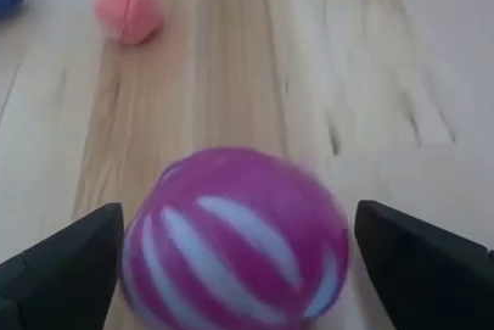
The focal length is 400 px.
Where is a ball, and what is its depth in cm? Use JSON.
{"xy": [235, 245], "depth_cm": 8.1}
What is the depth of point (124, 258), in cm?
9.3
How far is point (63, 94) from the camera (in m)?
0.174
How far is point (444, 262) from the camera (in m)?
0.072
